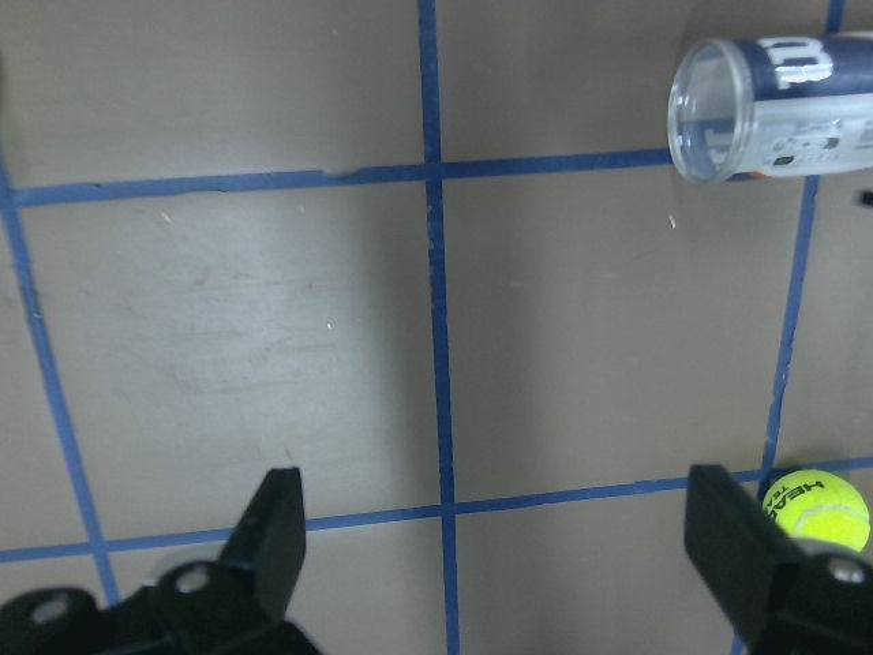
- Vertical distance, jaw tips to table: 9.9 inches
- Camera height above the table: 15.2 inches
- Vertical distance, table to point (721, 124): 1.6 inches
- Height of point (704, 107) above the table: 1.1 inches
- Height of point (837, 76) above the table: 2.6 inches
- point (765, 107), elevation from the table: 2.7 inches
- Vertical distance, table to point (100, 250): 0.0 inches
